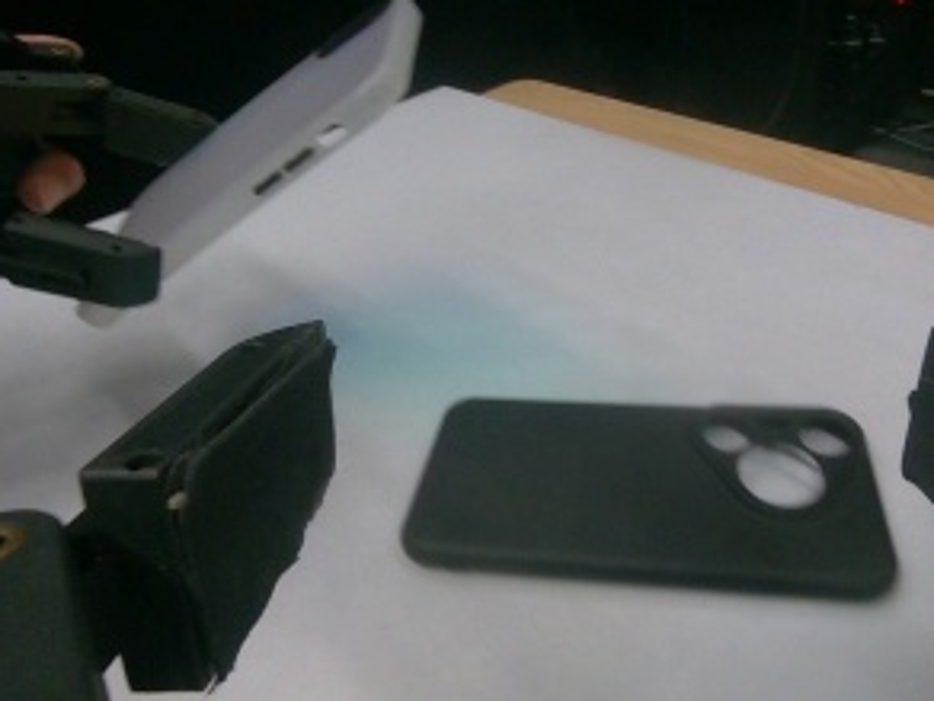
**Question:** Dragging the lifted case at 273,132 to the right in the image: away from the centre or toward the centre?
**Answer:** Toward the centre

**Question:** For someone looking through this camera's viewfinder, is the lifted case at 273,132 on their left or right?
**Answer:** Left

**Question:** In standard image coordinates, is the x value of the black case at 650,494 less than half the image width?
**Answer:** No

